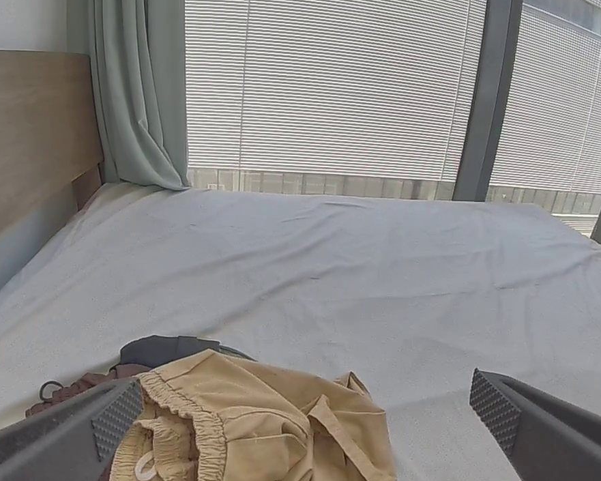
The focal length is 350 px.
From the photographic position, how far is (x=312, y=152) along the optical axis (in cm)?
142.5

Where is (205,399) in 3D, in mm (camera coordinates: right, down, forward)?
(-110, 187, 391)

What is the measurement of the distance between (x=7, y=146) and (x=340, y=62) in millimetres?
1168

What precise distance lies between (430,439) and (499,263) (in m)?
0.686

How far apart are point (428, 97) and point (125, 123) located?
123.2 cm

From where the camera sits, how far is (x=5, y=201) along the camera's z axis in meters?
0.650

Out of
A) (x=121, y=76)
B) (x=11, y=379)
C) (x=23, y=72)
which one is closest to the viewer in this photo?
(x=11, y=379)

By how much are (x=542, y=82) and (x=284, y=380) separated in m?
1.722

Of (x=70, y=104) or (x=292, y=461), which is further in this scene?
(x=70, y=104)

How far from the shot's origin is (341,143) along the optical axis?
1.435m

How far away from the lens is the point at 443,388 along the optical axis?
0.552m

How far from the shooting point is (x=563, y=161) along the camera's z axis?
1.551m

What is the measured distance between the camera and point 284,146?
4.558ft

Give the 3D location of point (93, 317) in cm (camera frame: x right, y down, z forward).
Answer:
(-38.1, 14.9, 59.5)

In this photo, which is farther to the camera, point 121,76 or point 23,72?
point 121,76

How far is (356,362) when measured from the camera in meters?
0.598

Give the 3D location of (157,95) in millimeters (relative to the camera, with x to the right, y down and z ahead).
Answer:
(-490, -490, 1093)

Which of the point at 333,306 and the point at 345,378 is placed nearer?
the point at 345,378

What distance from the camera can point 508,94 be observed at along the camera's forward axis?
1.324 metres

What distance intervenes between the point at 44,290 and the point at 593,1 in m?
2.456

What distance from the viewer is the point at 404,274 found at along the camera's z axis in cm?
88.1

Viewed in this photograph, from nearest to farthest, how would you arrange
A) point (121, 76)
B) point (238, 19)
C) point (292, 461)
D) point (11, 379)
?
point (292, 461) → point (11, 379) → point (121, 76) → point (238, 19)

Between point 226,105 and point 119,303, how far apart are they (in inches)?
35.50
